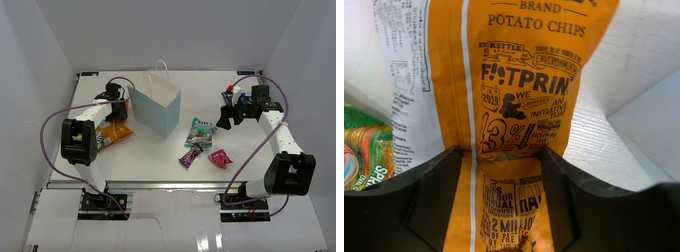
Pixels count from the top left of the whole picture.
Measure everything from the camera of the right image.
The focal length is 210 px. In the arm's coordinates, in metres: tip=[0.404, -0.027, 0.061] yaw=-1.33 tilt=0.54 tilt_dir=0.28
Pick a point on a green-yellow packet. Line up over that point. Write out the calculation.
Green-yellow packet: pixel (365, 152)
Spot straight below the gripper: (500, 151)
Gap right in the image ≈ -0.118 m
Gap up in the image ≈ -0.012 m
Image right, in the arm's axes = (cos(yaw), sin(yaw)) = (cos(-1.33), sin(-1.33)) = (0.238, -0.971)
Image up, in the arm's axes = (-sin(yaw), cos(yaw)) = (0.971, 0.238)
Move = gap right × image right + gap up × image up = -0.118 × (0.238, -0.971) + (-0.012) × (0.971, 0.238) = (-0.040, 0.112) m
Target = tip + move = (0.404, -0.027) + (-0.040, 0.112) = (0.364, 0.085) m
Length of the move = √((-0.040)² + 0.112²) = 0.119 m
Lined up to begin with (within 0.02 m)? 0.119 ≥ 0.02, so no
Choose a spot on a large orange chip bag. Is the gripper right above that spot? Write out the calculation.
Large orange chip bag: pixel (517, 78)
Spot straight below the gripper: (500, 151)
Gap right in the image ≈ 0.011 m
Gap up in the image ≈ 0.055 m
Image right, in the arm's axes = (cos(yaw), sin(yaw)) = (cos(-1.33), sin(-1.33)) = (0.238, -0.971)
Image up, in the arm's axes = (-sin(yaw), cos(yaw)) = (0.971, 0.238)
Move = gap right × image right + gap up × image up = 0.011 × (0.238, -0.971) + 0.055 × (0.971, 0.238) = (0.056, 0.002) m
Target = tip + move = (0.404, -0.027) + (0.056, 0.002) = (0.460, -0.025) m
Length of the move = √(0.056² + 0.002²) = 0.056 m
Lined up (within 0.02 m)? 0.056 ≥ 0.02, so no
